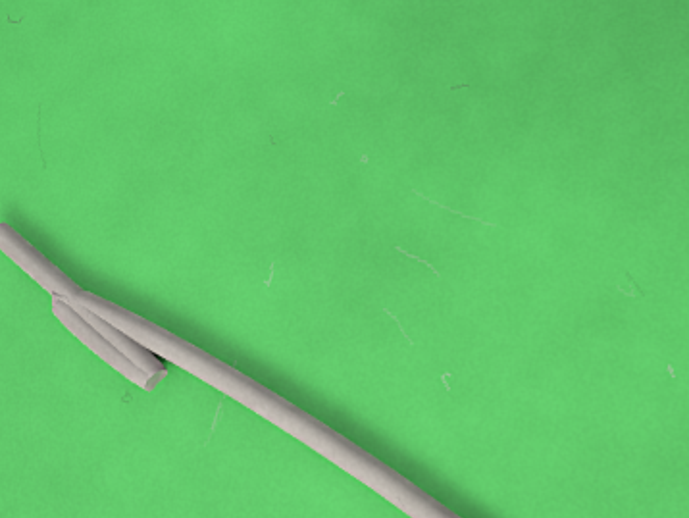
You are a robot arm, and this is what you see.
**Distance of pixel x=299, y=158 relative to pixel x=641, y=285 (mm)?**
69mm.

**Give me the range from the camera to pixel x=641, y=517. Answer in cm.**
16.8cm.

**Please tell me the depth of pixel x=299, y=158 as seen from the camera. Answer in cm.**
19.9cm.

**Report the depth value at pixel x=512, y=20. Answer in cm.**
19.6cm.

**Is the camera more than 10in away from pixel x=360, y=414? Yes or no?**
No.

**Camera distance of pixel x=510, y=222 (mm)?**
186mm.

